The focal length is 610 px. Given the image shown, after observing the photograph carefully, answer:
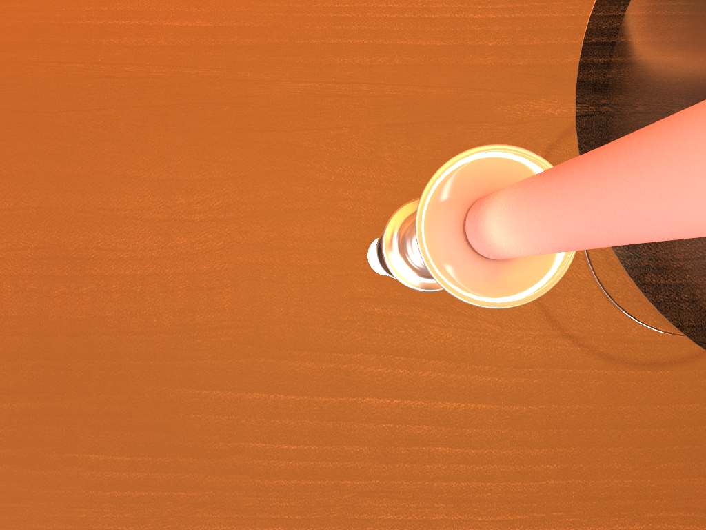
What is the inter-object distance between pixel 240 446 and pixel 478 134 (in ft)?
0.59

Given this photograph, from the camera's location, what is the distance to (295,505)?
0.28m

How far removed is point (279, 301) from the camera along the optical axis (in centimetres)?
28

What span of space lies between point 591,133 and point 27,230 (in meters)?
0.26

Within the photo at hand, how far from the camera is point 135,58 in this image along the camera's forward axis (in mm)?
282

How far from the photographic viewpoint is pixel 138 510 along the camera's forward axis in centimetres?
28

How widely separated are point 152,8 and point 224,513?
0.23 m

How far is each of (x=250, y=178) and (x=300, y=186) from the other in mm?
23

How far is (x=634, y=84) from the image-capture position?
0.28 m

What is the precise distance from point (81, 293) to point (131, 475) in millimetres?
87

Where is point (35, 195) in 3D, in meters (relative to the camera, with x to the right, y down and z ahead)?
(-0.15, -0.03, 0.28)

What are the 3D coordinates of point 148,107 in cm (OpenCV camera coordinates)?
(-9, -7, 28)

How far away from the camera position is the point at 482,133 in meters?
0.28

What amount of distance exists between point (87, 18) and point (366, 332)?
0.64 feet

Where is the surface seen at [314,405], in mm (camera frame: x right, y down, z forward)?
(-18, 65, 282)

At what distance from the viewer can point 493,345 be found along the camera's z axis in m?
0.28

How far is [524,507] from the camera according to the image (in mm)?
282

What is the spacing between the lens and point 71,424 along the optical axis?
0.28m
